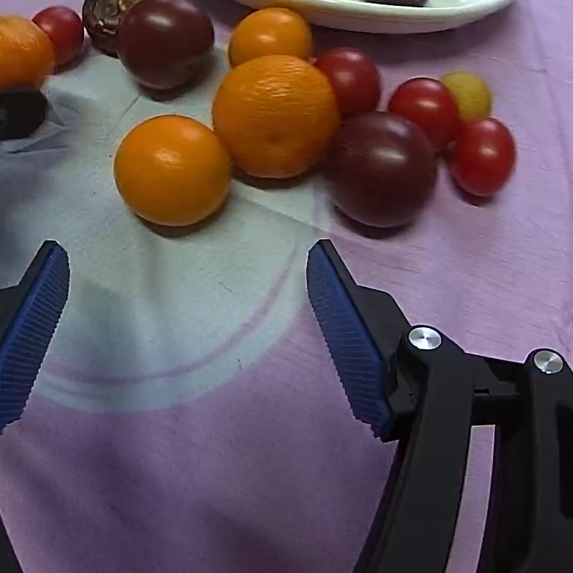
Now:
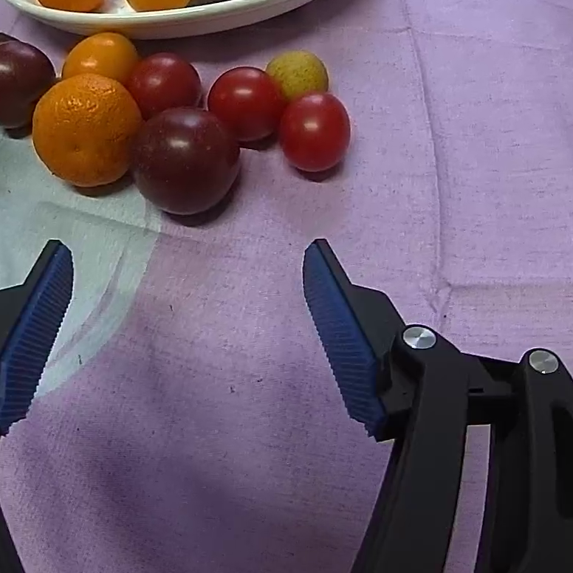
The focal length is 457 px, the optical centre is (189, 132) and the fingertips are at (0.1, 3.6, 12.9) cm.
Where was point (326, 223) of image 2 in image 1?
[484, 247]
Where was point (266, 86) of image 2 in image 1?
[447, 102]
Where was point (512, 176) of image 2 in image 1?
out of view
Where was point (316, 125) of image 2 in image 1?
[492, 152]
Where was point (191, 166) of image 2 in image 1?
[399, 177]
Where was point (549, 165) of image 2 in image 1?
out of view
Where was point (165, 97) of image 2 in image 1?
[356, 96]
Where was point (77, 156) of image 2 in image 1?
[274, 149]
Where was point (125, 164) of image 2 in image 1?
[308, 161]
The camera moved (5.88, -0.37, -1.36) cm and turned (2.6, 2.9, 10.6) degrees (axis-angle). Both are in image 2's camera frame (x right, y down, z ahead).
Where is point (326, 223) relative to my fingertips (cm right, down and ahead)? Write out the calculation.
Same point in image 1: (484, 247)
Lens distortion: too large to triangulate
Depth by eye ≈ 15.5 cm
Right of the camera ≈ 4.9 cm
Down from the camera ≈ 3.2 cm
From the fingertips = (right, down, depth) - fingertips = (4.9, 3.2, 15.5) - (0.1, 3.6, 12.9) = (4.8, -0.4, 2.6) cm
Between the fingers? no
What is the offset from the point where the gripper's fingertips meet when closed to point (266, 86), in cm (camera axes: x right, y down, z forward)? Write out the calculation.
Same point in image 1: (447, 102)
Lens distortion: too large to triangulate
Depth by eye ≈ 17.2 cm
Right of the camera = (x - centre x) × depth / focal length = (266 - 189) × 17.2 / 457 = 2.9 cm
Down from the camera = (y - centre y) × depth / focal length = (86 - 132) × 17.2 / 457 = -1.7 cm
From the fingertips = (right, down, depth) - fingertips = (2.9, -1.7, 17.2) - (0.1, 3.6, 12.9) = (2.8, -5.3, 4.3) cm
Between the fingers? no
